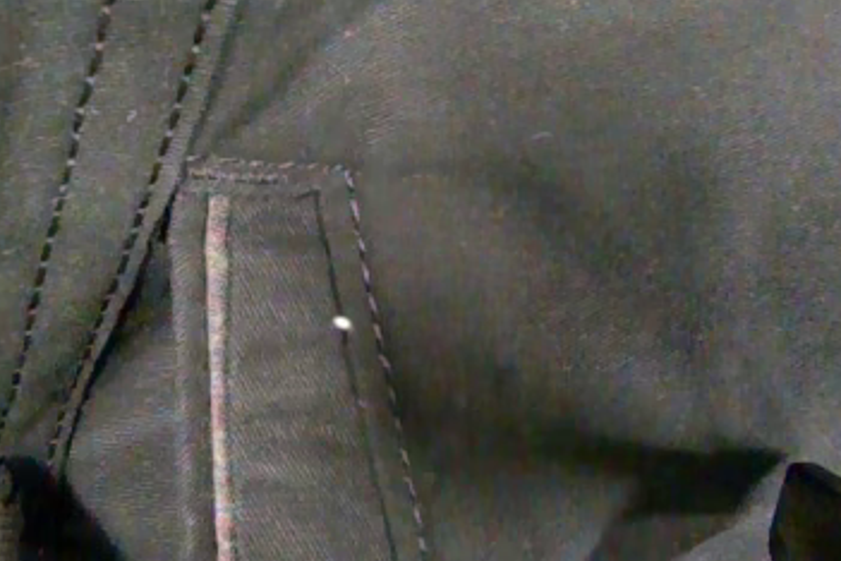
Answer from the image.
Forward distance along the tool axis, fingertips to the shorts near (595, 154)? 1.9 cm
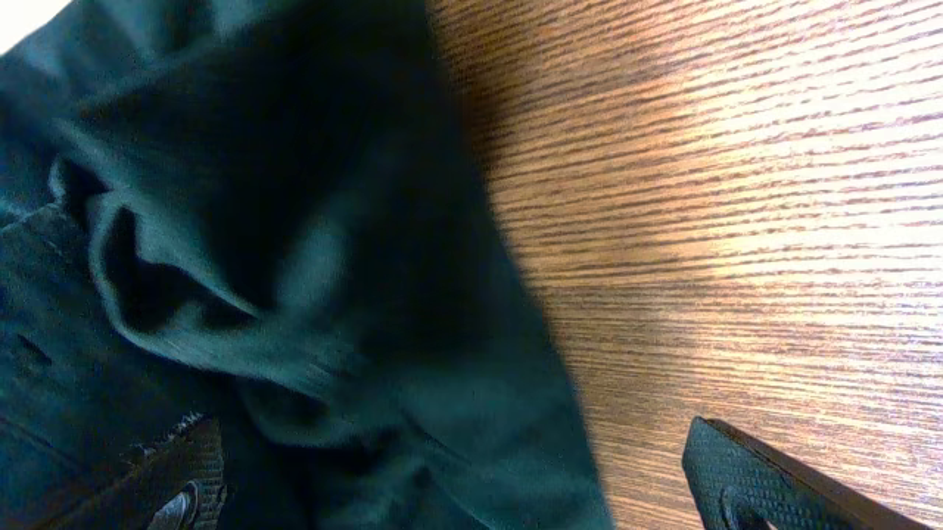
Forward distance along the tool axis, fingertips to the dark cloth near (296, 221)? 6.3 cm
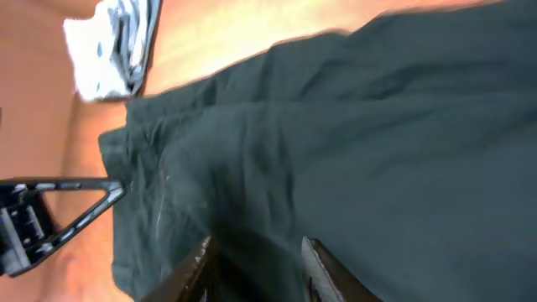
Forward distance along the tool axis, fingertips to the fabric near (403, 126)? 9.0 cm
